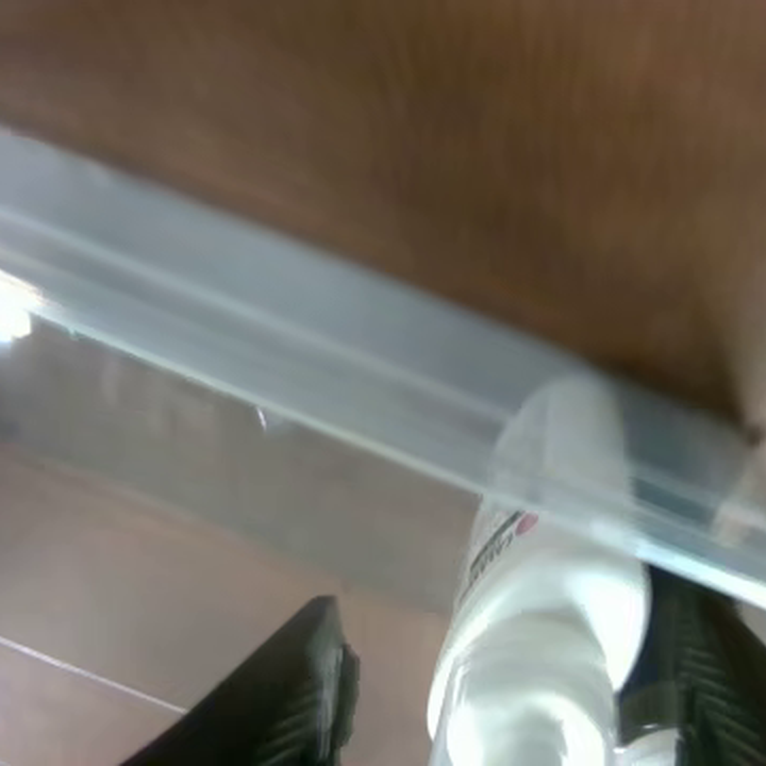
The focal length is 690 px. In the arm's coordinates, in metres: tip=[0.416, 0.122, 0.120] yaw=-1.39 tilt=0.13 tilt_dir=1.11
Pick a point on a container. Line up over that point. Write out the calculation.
Container: pixel (154, 422)
Going straight down, the gripper lands at: (527, 355)
Error right in the picture ≈ -0.129 m
Error up in the picture ≈ -0.031 m
Picture right, in the arm's axes = (cos(yaw), sin(yaw)) = (cos(-1.39), sin(-1.39)) = (0.180, -0.984)
Picture up, in the arm's axes = (-sin(yaw), cos(yaw)) = (0.984, 0.180)
Move = error right * picture right + error up * picture up = -0.129 * (0.180, -0.984) + (-0.031) * (0.984, 0.180) = (-0.054, 0.121) m
Target = tip + move = (0.416, 0.122) + (-0.054, 0.121) = (0.362, 0.243) m
Length of the move = sqrt((-0.054)^2 + 0.121^2) = 0.133 m
Already lined up (within 0.02 m)? 0.133 >= 0.02, so no
